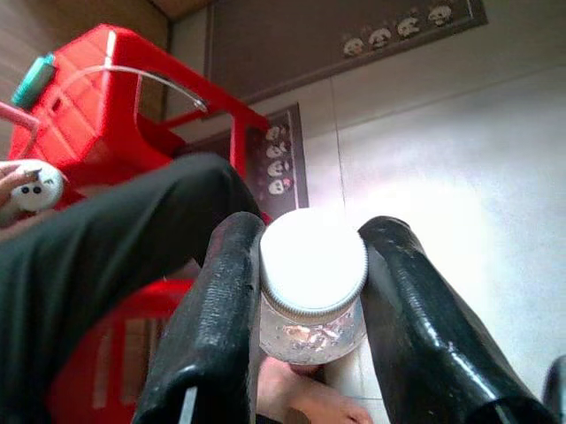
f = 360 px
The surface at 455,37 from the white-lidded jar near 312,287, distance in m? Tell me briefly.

It comes to 0.926 meters.

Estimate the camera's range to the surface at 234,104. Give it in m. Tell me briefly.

About 0.890 meters from the camera.

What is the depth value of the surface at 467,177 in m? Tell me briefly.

Looks like 0.709 meters.

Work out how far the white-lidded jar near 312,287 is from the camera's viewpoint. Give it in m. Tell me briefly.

The depth is 0.082 meters.

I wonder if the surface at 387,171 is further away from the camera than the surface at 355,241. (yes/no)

Yes.

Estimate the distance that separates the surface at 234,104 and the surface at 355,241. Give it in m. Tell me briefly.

approx 0.858 meters

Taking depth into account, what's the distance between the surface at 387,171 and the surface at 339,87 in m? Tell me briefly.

Estimated: 0.279 meters.

